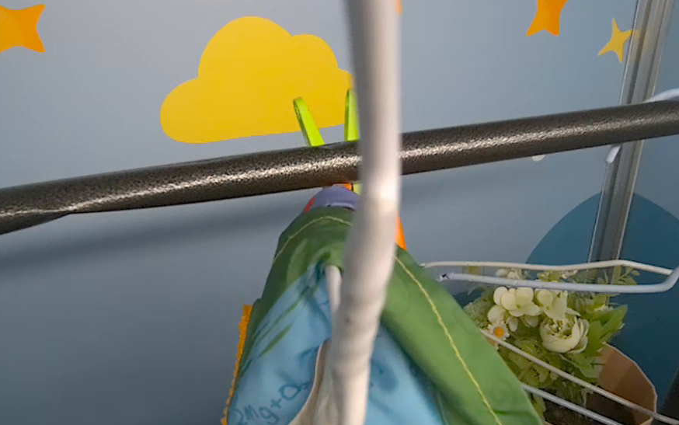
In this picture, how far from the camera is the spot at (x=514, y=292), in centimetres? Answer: Around 60.3 cm
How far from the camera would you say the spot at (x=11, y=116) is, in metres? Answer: Around 0.506 m
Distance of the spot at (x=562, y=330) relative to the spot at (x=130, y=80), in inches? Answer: Around 20.7 in
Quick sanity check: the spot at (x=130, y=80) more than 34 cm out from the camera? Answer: Yes
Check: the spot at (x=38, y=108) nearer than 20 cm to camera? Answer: No
